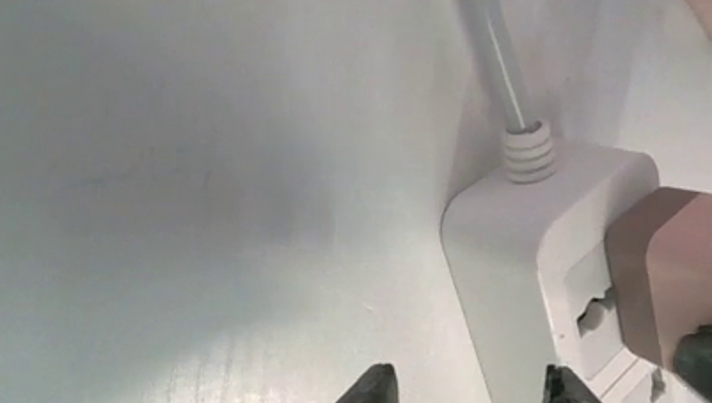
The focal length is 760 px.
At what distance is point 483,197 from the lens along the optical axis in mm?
181

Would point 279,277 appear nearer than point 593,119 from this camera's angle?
Yes

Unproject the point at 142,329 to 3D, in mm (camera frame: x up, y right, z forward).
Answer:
(-24, -38, 145)

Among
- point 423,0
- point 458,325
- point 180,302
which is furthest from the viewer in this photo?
point 458,325

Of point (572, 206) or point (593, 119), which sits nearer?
point (572, 206)

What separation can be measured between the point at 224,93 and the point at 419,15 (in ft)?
0.160

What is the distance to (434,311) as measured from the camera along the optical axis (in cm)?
18.8

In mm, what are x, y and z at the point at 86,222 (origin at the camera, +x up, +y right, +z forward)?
(-4, -44, 137)

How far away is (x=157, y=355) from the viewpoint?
14.7 centimetres

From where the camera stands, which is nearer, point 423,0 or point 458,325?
point 423,0

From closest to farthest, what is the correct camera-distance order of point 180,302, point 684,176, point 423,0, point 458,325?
1. point 180,302
2. point 423,0
3. point 458,325
4. point 684,176

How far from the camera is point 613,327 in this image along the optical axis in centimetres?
18.2

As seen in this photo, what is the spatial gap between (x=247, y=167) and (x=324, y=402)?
57 mm

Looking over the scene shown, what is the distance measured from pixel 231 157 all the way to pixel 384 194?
0.038 m

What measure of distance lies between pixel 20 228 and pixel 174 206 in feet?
0.083

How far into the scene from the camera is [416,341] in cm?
18.6

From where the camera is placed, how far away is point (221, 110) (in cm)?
14.8

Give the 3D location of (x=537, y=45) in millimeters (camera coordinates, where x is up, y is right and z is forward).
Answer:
(39, 46, 194)

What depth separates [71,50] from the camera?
132 mm

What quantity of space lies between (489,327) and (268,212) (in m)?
0.065

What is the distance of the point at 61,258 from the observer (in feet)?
0.443

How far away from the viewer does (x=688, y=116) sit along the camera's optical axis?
24.1 cm

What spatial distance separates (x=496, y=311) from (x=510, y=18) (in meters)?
0.071
